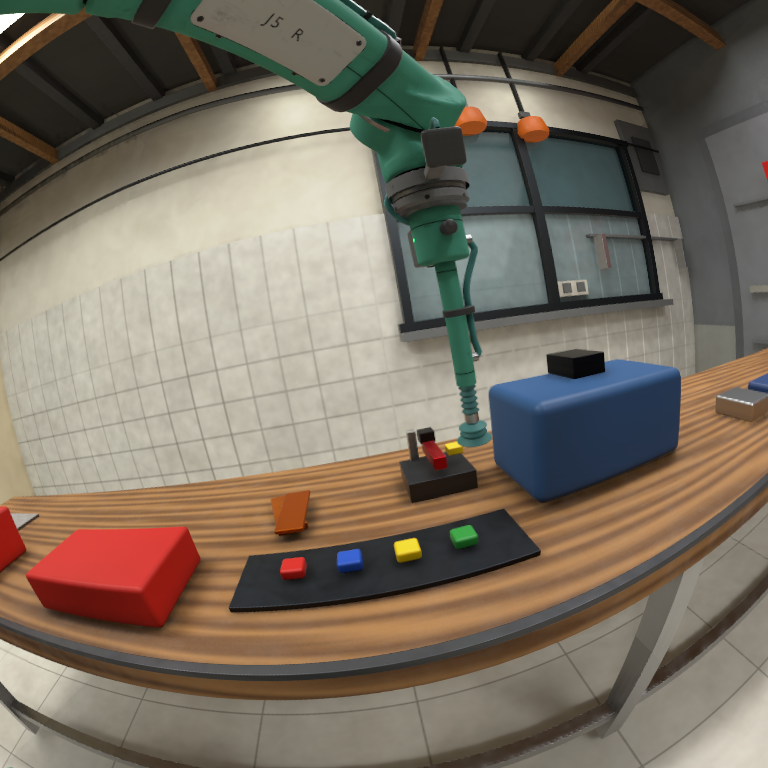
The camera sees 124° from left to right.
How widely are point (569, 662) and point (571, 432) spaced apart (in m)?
1.075

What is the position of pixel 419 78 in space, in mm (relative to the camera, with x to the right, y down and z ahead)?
(26, -227, 193)

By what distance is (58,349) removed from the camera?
266.8 cm

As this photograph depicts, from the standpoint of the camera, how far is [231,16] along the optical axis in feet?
0.340

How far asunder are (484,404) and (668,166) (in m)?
4.182

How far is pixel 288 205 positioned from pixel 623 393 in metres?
3.041

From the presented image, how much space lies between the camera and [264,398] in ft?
9.815

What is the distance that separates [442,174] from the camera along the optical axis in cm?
22.9

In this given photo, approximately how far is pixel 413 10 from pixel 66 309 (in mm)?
4651

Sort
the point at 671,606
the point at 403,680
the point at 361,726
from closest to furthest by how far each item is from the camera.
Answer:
the point at 403,680
the point at 671,606
the point at 361,726

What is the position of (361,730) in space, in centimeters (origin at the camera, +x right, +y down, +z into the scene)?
(-7.9, 121.3, 81.5)

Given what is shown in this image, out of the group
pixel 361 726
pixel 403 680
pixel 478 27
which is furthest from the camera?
pixel 478 27

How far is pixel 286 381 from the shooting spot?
2.991 metres

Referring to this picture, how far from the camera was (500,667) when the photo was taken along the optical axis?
3.301 feet

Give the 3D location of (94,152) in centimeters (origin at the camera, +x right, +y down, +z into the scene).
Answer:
(-309.9, -247.8, 229.6)

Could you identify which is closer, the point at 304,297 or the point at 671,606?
the point at 671,606

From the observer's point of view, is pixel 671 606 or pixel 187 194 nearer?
pixel 671 606

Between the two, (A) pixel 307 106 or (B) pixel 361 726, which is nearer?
(B) pixel 361 726

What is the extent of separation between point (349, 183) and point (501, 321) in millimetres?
1832

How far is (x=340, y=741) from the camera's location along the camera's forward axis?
0.769 m

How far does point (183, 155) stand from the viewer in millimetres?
2601

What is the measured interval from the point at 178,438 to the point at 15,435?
270.3 centimetres

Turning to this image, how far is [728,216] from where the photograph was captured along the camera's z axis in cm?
228.0
